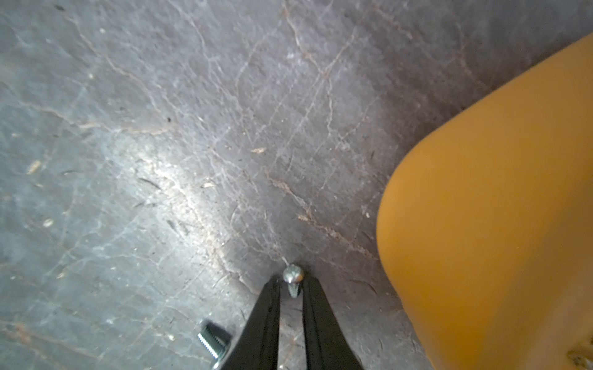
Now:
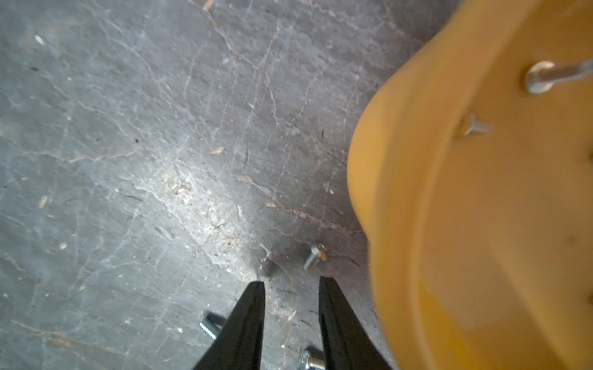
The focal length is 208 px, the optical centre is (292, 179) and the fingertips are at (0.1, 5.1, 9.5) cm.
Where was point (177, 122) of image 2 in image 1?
[221, 109]
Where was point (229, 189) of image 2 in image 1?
[261, 193]
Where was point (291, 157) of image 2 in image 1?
[335, 171]
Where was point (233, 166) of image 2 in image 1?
[272, 170]
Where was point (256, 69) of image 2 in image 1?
[320, 72]
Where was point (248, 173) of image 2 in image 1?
[287, 180]
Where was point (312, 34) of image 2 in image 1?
[385, 52]
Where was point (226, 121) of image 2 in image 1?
[276, 120]
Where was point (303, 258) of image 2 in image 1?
[323, 278]
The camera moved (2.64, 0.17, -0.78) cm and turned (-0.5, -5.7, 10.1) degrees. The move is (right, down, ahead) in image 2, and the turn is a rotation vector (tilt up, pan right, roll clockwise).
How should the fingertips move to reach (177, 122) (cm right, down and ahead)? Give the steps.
Same point in image 1: (221, 109)
Lens distortion: small
With the camera's turn undone = (221, 109) rotated by (0.5, 5.7, -10.1) degrees = (232, 121)
Shift in x = 232 − 177 = 55 px
Pixels from centre = 232 − 292 = -60 px
Depth = (focal length × move right − pixels from centre × move ahead) ÷ shift = (208 × 2.64 − (-60) × (-0.78)) ÷ 55 = (549.12 − 46.8) ÷ 55 = 502.32 ÷ 55 = 9.1 cm
Right of the camera ≈ -5.0 cm
Down from the camera ≈ -2.3 cm
Offset = (right, down, depth) − fingertips = (-5.0, -2.3, 9.1) − (0.1, 5.1, 9.5) = (-5.1, -7.4, -0.4) cm
Is that point where the fingertips would close? no
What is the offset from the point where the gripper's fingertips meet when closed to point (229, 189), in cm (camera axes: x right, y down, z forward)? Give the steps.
Same point in image 1: (261, 193)
Lens distortion: small
With the camera's turn undone = (261, 193) rotated by (0.5, 5.7, -10.1) degrees = (285, 194)
Shift in x = 285 − 229 = 56 px
Pixels from centre = 285 − 292 = -7 px
Depth = (focal length × move right − pixels from centre × move ahead) ÷ shift = (208 × 2.64 − (-7) × (-0.78)) ÷ 56 = (549.12 − 5.46) ÷ 56 = 543.66 ÷ 56 = 9.7 cm
Right of the camera = (x − centre x) × depth ÷ focal length = (229 − 292) × 9.7 ÷ 208 = -2.9 cm
Down from the camera = (y − centre y) × depth ÷ focal length = (189 − 179) × 9.7 ÷ 208 = 0.5 cm
Offset = (right, down, depth) − fingertips = (-2.9, 0.5, 9.7) − (0.1, 5.1, 9.5) = (-3.0, -4.6, 0.2) cm
Is that point where the fingertips would close? no
